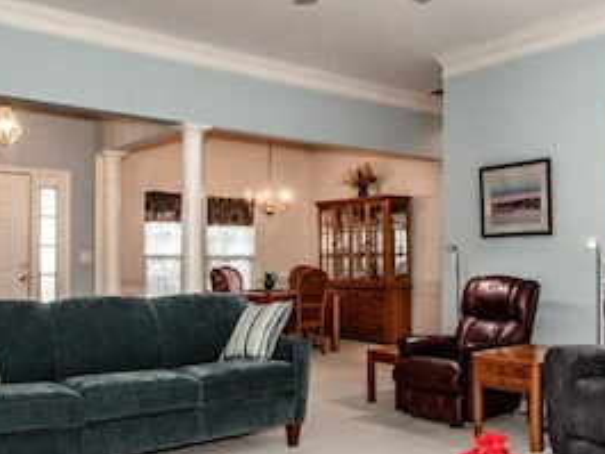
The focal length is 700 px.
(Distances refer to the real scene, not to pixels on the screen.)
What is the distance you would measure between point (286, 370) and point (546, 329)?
200cm

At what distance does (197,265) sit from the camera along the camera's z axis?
19.2ft

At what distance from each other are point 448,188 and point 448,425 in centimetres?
217

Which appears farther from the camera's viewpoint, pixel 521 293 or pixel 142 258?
pixel 142 258

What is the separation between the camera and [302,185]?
412 inches

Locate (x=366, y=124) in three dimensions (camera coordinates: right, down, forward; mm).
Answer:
(651, -983, 6828)

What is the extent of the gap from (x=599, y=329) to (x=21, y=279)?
6.21 meters

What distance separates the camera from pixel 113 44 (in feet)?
18.4

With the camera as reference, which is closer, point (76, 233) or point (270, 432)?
point (270, 432)

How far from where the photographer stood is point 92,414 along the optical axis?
3.60 metres

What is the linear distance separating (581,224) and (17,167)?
6.13 metres

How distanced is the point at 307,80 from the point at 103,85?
5.62 ft

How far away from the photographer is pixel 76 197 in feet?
28.3

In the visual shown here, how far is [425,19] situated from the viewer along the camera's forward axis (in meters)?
4.93

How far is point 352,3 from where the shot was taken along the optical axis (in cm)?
472

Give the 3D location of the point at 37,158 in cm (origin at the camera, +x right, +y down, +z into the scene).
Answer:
(-276, -72, 845)

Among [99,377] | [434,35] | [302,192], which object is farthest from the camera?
[302,192]

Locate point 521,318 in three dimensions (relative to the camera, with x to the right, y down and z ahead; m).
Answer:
(1.48, 0.62, 4.50)

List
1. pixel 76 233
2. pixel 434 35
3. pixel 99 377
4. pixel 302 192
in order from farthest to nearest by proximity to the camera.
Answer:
1. pixel 302 192
2. pixel 76 233
3. pixel 434 35
4. pixel 99 377

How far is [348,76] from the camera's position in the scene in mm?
6568

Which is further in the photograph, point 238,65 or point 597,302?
point 238,65

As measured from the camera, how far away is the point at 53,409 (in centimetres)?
351

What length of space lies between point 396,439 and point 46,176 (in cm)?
570
